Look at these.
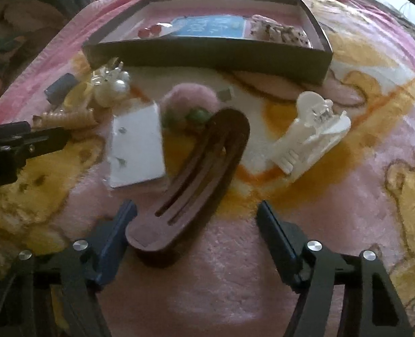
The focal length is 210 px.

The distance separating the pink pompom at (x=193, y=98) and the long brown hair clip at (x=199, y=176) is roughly 5.4 cm.
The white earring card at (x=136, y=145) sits 13.6 cm from the camera.
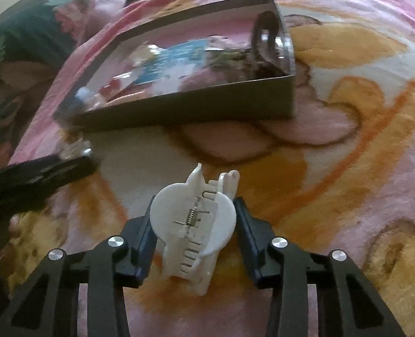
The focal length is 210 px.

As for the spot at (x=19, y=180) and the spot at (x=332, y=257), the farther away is the spot at (x=19, y=180).
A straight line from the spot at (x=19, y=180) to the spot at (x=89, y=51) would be 52.1 cm long.
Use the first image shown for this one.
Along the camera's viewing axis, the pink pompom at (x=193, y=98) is 13.4 cm out.
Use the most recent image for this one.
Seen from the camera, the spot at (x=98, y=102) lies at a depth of 24.5 cm.
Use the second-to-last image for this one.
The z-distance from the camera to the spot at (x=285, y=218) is 11.5 cm.
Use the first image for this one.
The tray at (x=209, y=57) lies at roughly 18.8 cm from the camera.
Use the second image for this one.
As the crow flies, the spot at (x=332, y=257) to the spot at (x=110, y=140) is 21.9 cm.
